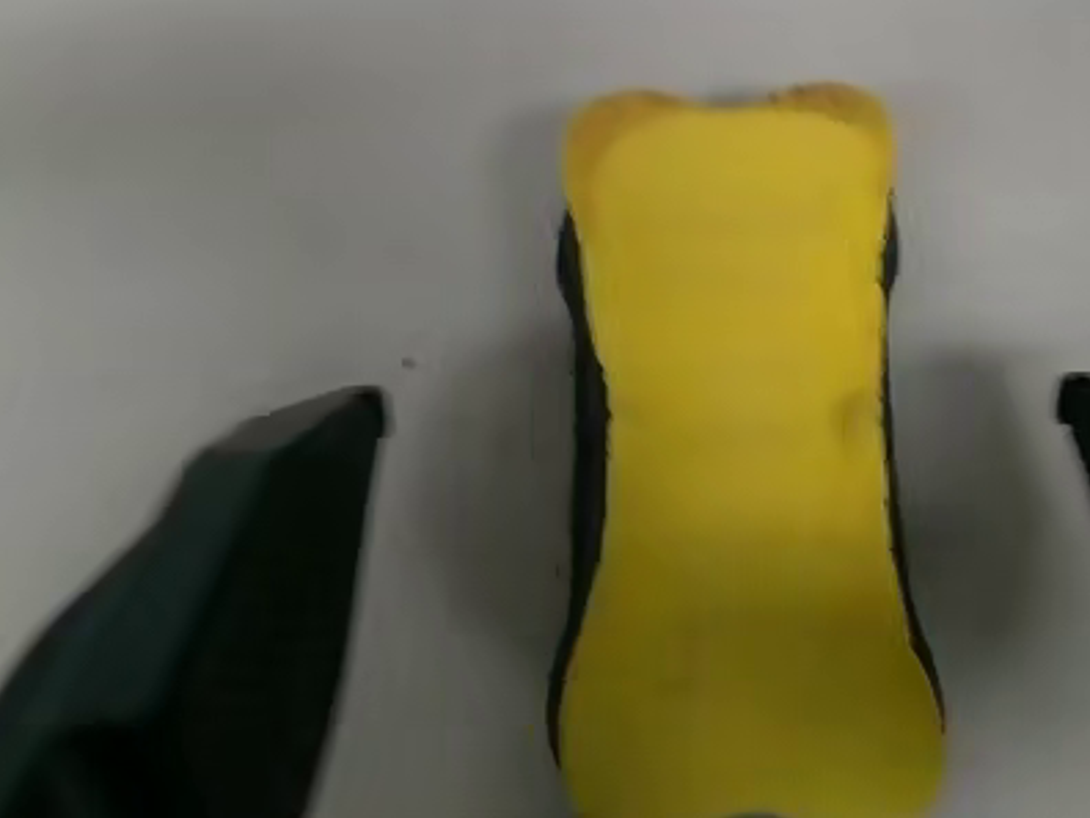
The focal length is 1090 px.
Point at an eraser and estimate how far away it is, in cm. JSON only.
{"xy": [747, 466], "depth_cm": 9.6}
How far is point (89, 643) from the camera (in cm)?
6.4
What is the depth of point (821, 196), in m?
0.110
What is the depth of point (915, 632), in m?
0.098
